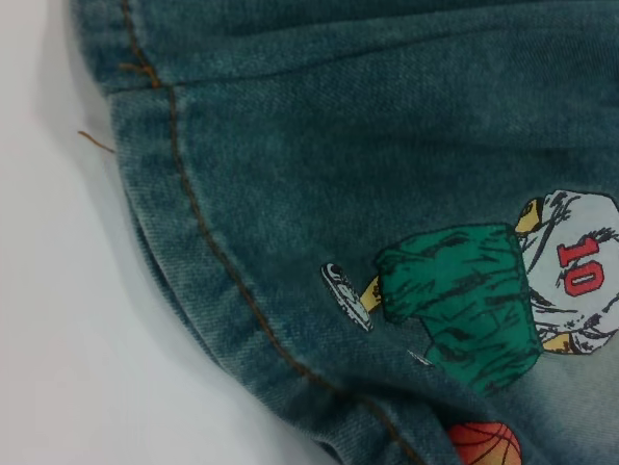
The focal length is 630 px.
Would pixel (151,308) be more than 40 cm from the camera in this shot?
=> no
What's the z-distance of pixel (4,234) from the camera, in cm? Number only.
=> 15.6
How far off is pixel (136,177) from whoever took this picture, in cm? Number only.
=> 16.6
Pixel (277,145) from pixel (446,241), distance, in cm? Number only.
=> 6.9
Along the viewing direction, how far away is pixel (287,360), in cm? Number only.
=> 17.6
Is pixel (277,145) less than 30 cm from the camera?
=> yes
